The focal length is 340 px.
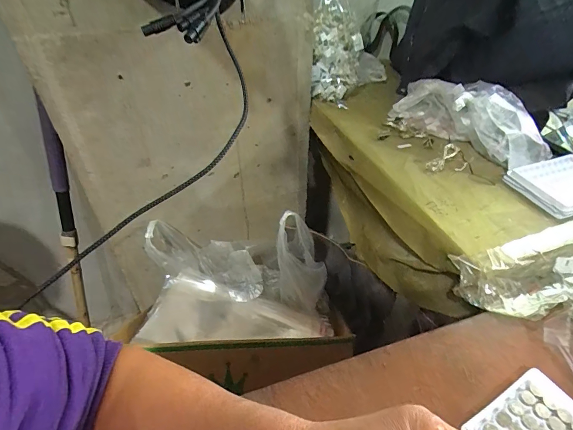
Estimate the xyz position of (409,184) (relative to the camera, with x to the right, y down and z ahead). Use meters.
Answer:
(0.176, -0.044, 0.491)

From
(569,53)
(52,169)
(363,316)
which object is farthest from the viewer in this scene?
(363,316)

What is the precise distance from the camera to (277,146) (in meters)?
0.747

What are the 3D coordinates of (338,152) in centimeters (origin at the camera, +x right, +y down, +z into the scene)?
(9.6, -11.5, 63.3)

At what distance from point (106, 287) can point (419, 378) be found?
915 millimetres

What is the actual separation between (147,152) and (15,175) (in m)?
0.355

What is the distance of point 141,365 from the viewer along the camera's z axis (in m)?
0.278

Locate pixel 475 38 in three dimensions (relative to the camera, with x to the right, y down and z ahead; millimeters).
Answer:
(341, -319, 619)

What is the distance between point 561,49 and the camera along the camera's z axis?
581 mm

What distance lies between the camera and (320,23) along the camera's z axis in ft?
2.511

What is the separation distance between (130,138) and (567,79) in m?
0.773

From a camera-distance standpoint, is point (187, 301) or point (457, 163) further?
point (187, 301)

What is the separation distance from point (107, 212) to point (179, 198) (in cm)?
14.2

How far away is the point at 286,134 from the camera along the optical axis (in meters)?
0.733

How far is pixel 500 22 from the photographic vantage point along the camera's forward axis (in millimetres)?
582

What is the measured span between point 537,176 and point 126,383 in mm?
569

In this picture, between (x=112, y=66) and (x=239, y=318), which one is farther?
(x=239, y=318)

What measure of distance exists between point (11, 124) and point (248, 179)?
471mm

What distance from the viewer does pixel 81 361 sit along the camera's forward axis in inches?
9.97

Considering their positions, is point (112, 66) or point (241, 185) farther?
point (241, 185)

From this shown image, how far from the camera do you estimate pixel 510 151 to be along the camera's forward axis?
504 mm

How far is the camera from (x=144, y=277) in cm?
80.1

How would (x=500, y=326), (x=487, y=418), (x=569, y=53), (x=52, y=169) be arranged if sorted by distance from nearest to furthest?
(x=487, y=418)
(x=500, y=326)
(x=569, y=53)
(x=52, y=169)
